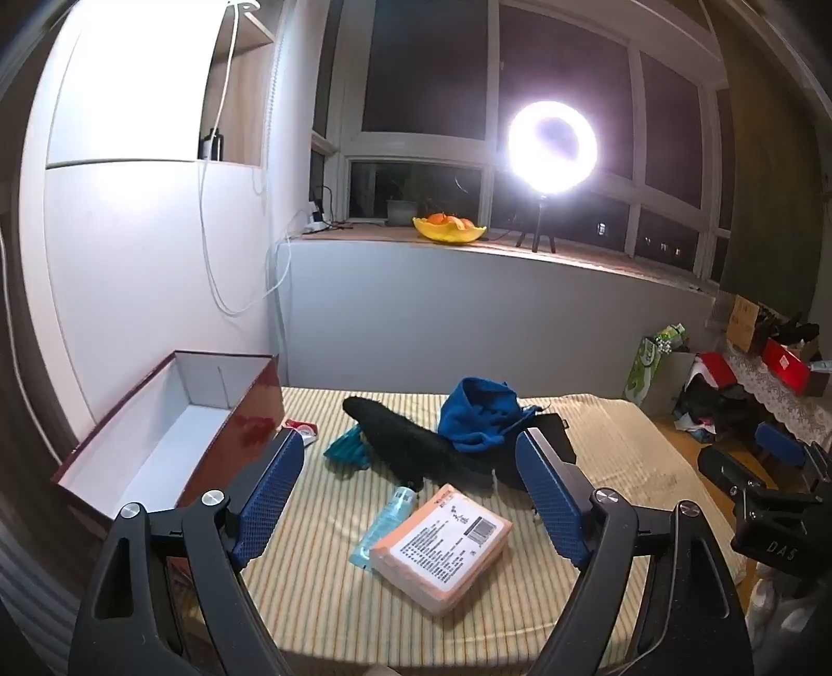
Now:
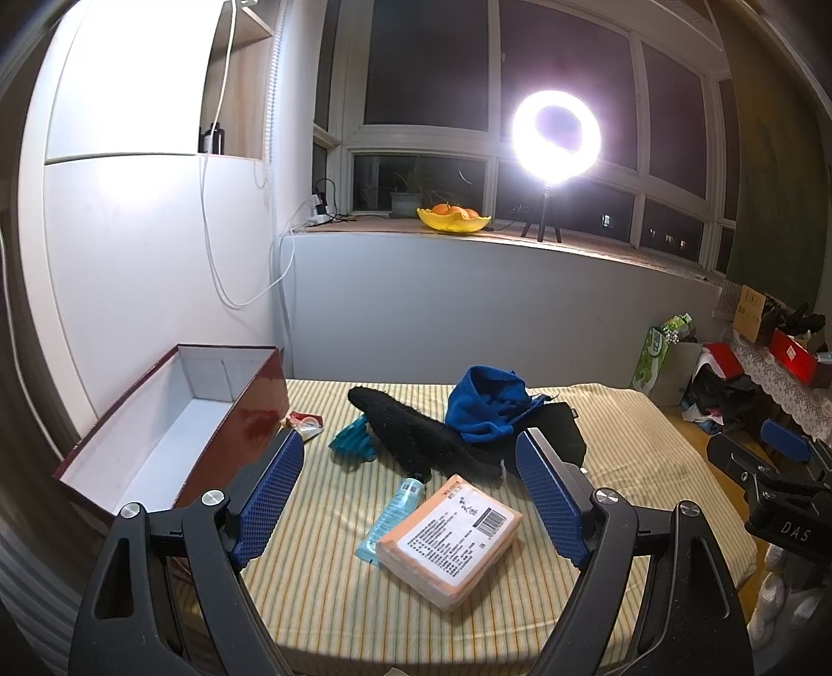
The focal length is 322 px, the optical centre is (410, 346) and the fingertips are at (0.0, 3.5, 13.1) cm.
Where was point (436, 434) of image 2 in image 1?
[428, 444]
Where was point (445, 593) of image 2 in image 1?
[437, 598]
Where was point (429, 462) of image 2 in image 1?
[422, 470]
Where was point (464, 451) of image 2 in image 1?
[456, 461]
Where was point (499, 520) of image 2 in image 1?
[489, 528]
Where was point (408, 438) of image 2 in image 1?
[401, 447]
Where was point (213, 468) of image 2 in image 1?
[211, 475]
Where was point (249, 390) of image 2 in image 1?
[245, 398]
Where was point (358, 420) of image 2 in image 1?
[352, 429]
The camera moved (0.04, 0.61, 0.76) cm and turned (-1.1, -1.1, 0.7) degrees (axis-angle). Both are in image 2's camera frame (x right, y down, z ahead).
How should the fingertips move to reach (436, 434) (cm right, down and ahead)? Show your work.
In image 1: (428, 444)
Lens distortion: small
Corrected for the turn = (428, 444) rotated by (1.1, 1.1, -0.7) degrees = (435, 437)
Disparity in y = 437 - 434 = 3 px, too small to triangulate
Depth: about 35.6 cm
Right of the camera: about 2.9 cm
Down from the camera: about 10.0 cm
Offset = (right, down, depth) - fingertips = (2.9, 10.0, 35.6) - (0.0, 3.5, 13.1) = (2.9, 6.5, 22.5) cm
Is that point where the fingertips would close? no
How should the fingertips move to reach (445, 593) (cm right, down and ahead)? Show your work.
In image 1: (437, 598)
Lens distortion: too large to triangulate
Depth: about 18.8 cm
Right of the camera: about 2.6 cm
Down from the camera: about 18.5 cm
Offset = (right, down, depth) - fingertips = (2.6, 18.5, 18.8) - (0.0, 3.5, 13.1) = (2.6, 15.0, 5.7) cm
Is that point where the fingertips would close? no
